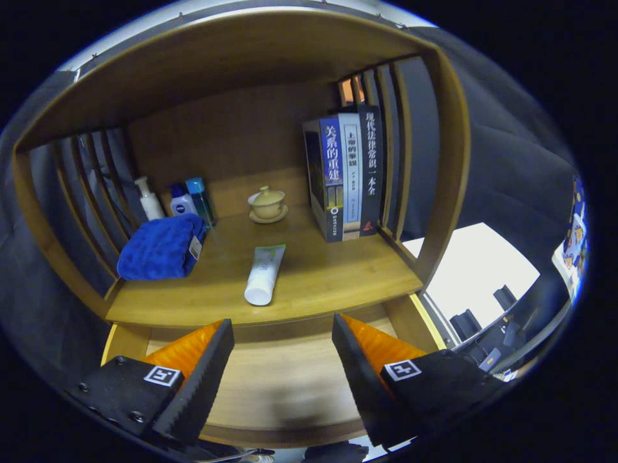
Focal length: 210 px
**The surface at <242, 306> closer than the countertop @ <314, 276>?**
Yes.

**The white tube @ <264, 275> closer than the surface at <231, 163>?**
Yes.

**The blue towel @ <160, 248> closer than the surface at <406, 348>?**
No.

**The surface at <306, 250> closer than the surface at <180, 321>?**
No.

